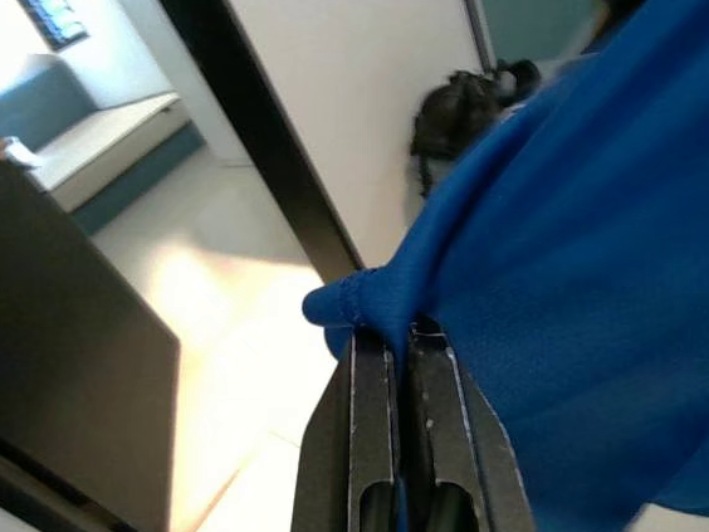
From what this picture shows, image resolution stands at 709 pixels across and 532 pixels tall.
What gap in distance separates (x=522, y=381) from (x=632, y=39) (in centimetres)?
7.4

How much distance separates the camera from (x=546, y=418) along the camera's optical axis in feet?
0.403

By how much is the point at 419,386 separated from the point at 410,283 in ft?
0.071

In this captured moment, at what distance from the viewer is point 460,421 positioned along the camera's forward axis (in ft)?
0.248

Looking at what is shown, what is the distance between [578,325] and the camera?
115 millimetres

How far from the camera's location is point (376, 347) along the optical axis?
3.50 inches

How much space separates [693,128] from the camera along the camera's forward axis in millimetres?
104

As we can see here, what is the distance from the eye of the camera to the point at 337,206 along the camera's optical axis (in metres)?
1.048

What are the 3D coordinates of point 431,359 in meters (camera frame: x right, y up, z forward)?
(0.013, -0.016, 0.085)

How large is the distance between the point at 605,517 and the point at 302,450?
0.332 feet

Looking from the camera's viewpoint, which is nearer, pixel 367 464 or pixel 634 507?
pixel 367 464

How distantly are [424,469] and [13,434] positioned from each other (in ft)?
2.959

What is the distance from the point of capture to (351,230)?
42.62 inches

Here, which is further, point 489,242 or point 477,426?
point 489,242

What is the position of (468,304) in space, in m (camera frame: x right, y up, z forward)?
(0.025, -0.009, 0.112)

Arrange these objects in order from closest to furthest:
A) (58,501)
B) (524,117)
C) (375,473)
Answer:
(375,473)
(524,117)
(58,501)

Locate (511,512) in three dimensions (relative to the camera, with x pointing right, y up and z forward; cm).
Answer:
(2.0, -3.2, 6.5)

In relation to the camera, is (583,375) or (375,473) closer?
(375,473)

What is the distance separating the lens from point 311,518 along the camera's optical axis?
0.214 feet

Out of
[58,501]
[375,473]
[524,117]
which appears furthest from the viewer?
[58,501]

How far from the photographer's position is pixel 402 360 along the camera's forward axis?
0.289ft

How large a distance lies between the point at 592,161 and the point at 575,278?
25mm
